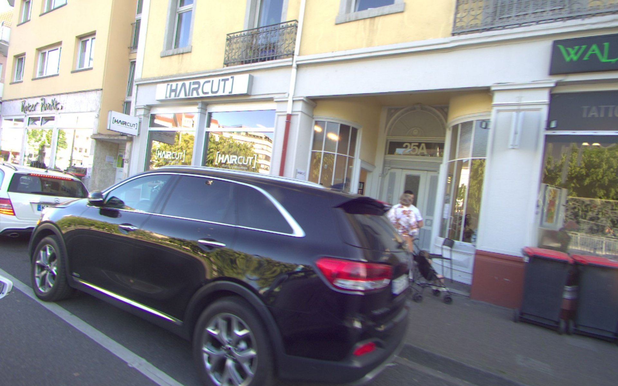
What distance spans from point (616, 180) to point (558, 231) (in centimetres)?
783

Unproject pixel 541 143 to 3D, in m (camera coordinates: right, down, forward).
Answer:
(3.74, -0.91, 5.14)

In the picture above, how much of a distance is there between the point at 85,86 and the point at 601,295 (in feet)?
55.6

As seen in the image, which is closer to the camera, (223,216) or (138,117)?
(223,216)

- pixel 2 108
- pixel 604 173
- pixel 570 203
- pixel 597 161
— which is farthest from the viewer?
pixel 2 108

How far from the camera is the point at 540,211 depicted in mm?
5880

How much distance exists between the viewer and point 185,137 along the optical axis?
504 inches

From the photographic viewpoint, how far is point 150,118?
11.1m

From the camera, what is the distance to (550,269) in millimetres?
4318

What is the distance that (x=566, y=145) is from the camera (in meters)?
5.12

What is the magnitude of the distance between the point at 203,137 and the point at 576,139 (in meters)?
8.78

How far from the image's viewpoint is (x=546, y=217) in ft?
19.6

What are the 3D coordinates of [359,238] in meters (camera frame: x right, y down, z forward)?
(0.35, 0.25, 2.27)

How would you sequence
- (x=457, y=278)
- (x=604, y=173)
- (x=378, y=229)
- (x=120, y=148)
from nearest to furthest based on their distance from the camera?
(x=378, y=229) < (x=457, y=278) < (x=604, y=173) < (x=120, y=148)

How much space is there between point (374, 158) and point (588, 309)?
590cm

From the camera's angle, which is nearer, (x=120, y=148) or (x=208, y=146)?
(x=208, y=146)

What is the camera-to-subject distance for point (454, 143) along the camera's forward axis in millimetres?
7229

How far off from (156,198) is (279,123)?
5.16 metres

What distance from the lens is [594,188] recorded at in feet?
39.8

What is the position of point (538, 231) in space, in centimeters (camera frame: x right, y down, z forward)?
(422, 53, 588)

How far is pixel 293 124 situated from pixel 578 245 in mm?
7110

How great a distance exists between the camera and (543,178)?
529 cm

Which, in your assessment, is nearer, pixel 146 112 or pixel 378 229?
pixel 378 229
